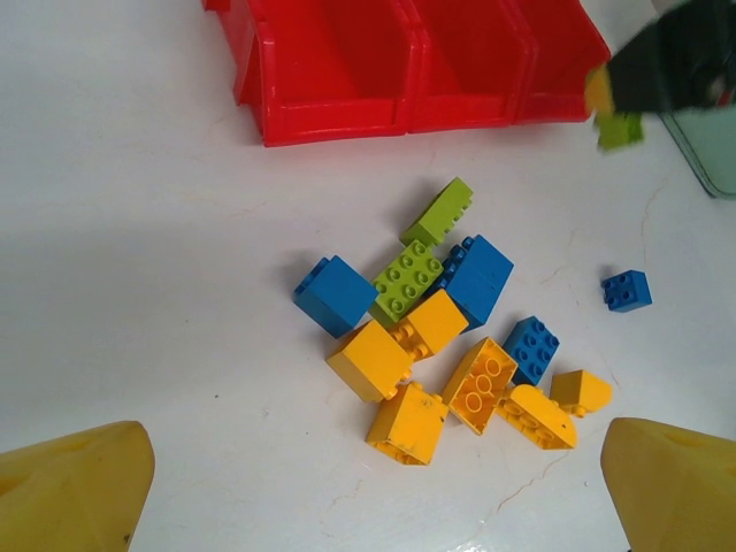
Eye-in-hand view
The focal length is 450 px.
1. With the photo rotated by two full turns, is the yellow brick at pixel (405, 431) to the left or right of the lime green brick at pixel (619, 131)?
left
2. Which side of the yellow brick at pixel (405, 431), right or left from the camera's view, is nearer to the lime green brick at pixel (619, 131) for a hand to reach in?
right
3. Which has less clearance from the photo's top edge, the lime green brick at pixel (619, 131) or the yellow brick at pixel (405, 431)?
the lime green brick
